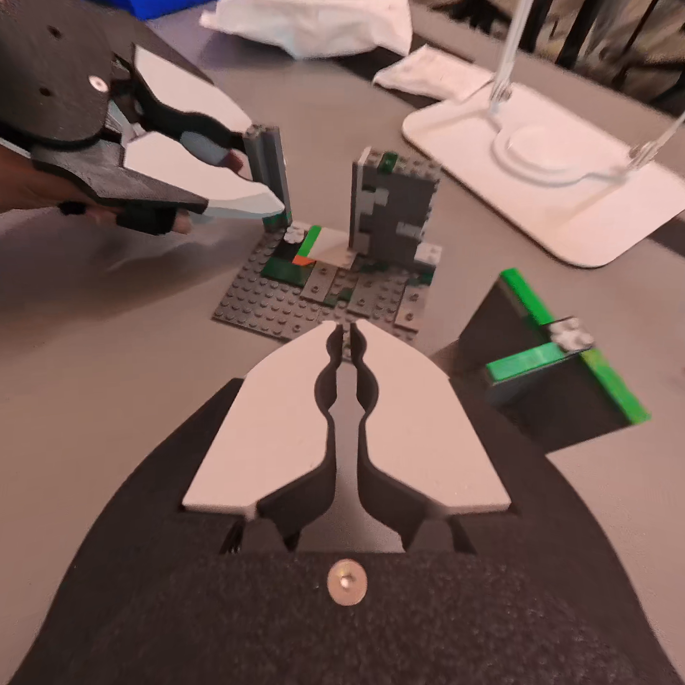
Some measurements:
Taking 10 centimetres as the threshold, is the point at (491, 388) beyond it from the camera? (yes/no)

yes

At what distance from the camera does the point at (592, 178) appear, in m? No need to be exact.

0.29

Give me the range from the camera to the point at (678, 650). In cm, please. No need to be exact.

14

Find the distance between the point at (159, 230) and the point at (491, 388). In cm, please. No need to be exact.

20

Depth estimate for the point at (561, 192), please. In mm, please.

284

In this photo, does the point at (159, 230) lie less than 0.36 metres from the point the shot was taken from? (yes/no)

yes

